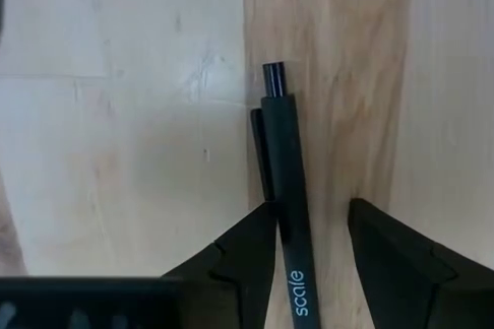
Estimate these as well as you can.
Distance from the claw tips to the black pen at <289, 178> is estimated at 31 mm.
